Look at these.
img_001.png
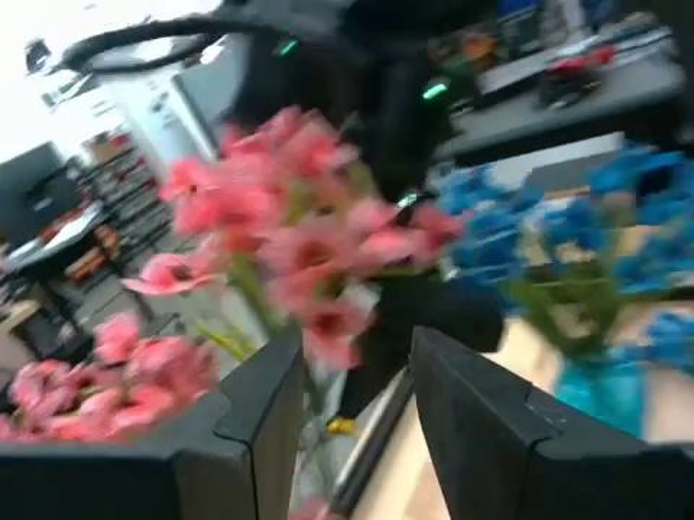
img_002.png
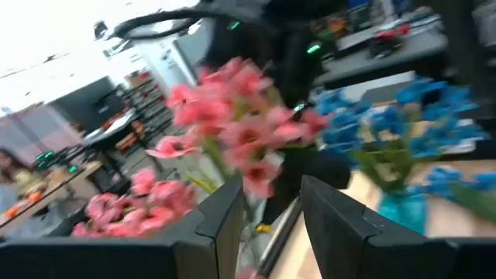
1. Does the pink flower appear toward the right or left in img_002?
left
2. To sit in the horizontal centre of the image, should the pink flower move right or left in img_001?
right
